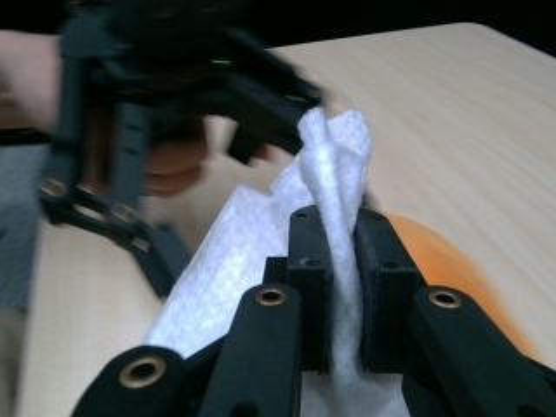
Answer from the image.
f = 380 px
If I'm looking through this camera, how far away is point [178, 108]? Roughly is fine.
It's 16 centimetres away.
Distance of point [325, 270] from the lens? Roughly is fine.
The depth is 7 centimetres.
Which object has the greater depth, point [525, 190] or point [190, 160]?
My answer is point [525, 190].
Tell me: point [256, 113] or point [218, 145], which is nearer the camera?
Going with point [256, 113].
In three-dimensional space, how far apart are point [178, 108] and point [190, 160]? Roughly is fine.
Estimated: 4 centimetres.
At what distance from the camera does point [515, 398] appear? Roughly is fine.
4 centimetres or so.
